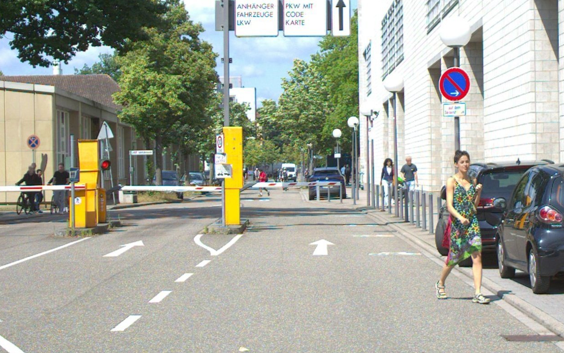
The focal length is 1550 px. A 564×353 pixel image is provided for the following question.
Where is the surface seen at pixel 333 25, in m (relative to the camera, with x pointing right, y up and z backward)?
(1.21, 3.52, -36.60)

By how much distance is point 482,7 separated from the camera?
41.5 meters

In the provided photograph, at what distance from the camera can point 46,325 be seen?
14862 millimetres

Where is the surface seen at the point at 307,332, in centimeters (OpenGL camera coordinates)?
(23, -142, -1432)

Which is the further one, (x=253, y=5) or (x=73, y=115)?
(x=73, y=115)

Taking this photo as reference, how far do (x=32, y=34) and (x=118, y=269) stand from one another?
30781 mm

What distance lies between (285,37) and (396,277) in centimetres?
1634

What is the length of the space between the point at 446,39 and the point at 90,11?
462 inches

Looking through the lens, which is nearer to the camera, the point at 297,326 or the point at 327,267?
the point at 297,326

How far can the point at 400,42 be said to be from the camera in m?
77.4

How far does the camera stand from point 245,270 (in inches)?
880

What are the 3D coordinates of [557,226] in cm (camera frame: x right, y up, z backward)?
(304, -55, -1718)

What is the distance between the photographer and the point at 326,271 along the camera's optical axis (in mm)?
22118

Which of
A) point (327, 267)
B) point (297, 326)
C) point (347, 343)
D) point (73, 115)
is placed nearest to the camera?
point (347, 343)

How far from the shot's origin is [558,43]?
1201 inches

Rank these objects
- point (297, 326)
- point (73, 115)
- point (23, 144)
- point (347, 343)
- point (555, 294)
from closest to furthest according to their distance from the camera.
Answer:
point (347, 343) < point (297, 326) < point (555, 294) < point (23, 144) < point (73, 115)

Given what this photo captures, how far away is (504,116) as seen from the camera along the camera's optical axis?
3685 cm

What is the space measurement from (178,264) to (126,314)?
7.94 meters

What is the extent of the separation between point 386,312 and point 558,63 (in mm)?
15331

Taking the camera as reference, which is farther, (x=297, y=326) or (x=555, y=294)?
(x=555, y=294)

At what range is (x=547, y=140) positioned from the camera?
3052 cm

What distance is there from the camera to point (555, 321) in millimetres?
14924

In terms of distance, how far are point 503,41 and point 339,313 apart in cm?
2191
